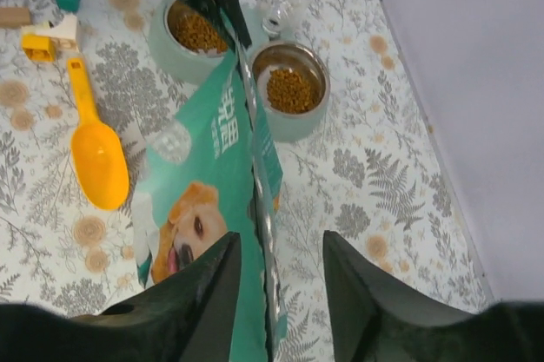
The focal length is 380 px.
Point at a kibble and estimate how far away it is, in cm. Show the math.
Location: (291, 95)
Opposite edges: (266, 85), (317, 99)
Apparent size = √((317 - 266)² + (99 - 85)²) = 53 px
Physical size ≈ 8.4 cm
Distance = focal length · physical size / apparent size = 380 · 8.4 / 53 = 60.2 cm
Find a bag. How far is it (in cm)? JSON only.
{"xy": [209, 181], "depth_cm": 26.5}
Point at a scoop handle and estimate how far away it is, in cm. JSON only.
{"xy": [76, 62], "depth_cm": 51.8}
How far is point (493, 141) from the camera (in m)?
0.61
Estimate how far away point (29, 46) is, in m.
0.49
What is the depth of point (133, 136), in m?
0.54
